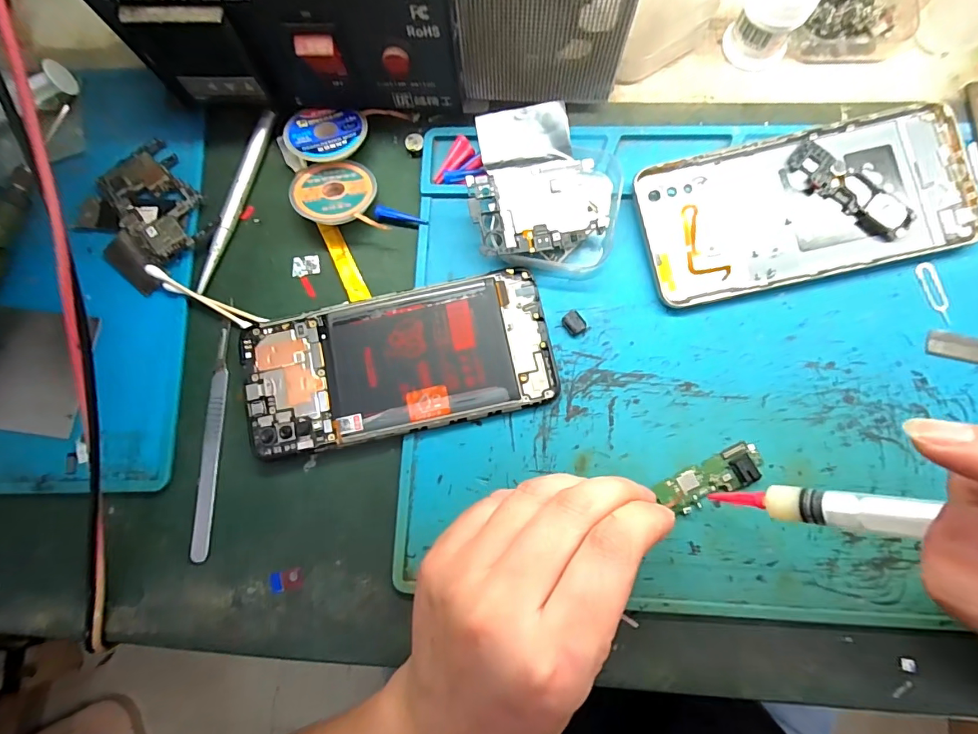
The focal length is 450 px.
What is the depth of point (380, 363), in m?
0.227
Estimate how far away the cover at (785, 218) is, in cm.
23.0
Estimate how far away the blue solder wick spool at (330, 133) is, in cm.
25.1
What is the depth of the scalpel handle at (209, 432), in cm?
23.5
